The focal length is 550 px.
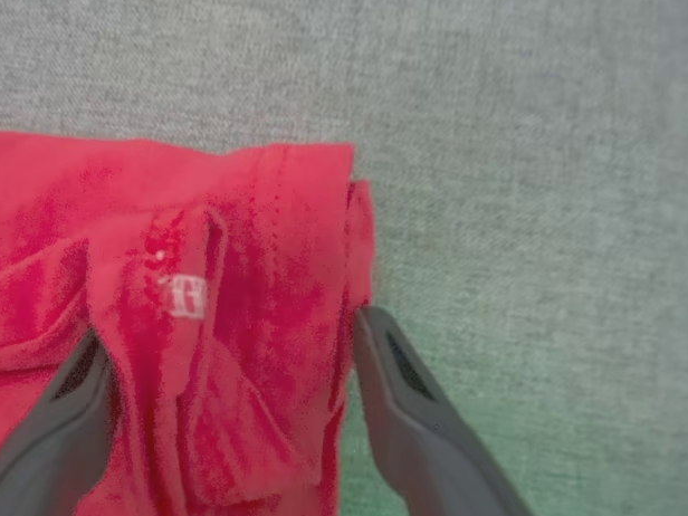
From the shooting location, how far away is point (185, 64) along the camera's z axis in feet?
0.417

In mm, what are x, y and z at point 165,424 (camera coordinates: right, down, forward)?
(-29, 28, 89)

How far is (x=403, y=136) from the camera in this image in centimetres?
12.8

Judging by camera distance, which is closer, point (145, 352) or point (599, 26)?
point (145, 352)

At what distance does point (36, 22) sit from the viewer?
126 millimetres

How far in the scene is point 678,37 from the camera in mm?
141

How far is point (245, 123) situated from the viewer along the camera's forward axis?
12.5 cm

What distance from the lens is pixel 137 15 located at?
0.423ft

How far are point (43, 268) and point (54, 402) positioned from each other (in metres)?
0.031

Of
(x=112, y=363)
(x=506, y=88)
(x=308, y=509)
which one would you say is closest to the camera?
(x=112, y=363)

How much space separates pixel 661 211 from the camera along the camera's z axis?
13.1cm

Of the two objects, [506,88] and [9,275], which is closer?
[9,275]

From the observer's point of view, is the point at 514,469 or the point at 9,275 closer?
the point at 9,275

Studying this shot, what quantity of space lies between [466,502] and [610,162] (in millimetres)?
89

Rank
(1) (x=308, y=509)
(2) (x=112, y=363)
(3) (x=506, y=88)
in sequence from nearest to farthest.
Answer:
(2) (x=112, y=363) → (1) (x=308, y=509) → (3) (x=506, y=88)

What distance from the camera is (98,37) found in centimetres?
12.6

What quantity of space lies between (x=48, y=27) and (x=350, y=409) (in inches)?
4.62

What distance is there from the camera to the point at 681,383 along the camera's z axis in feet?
0.409

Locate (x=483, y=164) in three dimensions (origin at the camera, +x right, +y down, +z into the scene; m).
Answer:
(0.030, -0.021, 0.129)

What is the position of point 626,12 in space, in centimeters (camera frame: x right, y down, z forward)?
(6.6, -5.9, 14.2)

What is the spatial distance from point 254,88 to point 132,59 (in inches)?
1.25

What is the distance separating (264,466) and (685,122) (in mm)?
117
